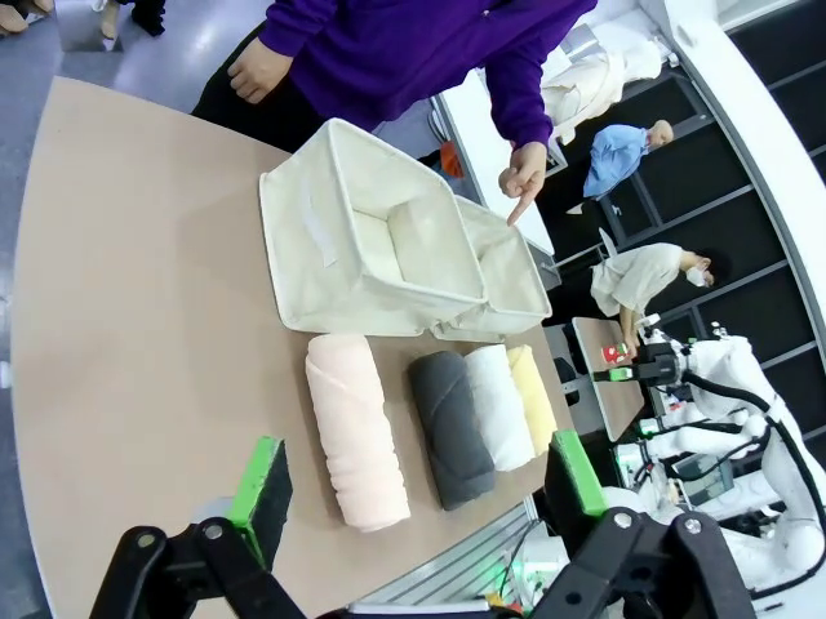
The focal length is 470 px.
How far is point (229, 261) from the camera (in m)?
0.493
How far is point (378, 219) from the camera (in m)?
0.768
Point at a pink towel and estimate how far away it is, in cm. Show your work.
Pixel: (355, 430)
Opposite edges: (332, 335), (378, 529)
Apparent size = sqrt((378 - 332)^2 + (529 - 335)^2) = 199 px
Real size: about 21.4 cm
Depth = focal length * real size / apparent size = 470 * 21.4 / 199 = 50.5 cm
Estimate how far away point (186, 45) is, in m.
1.666
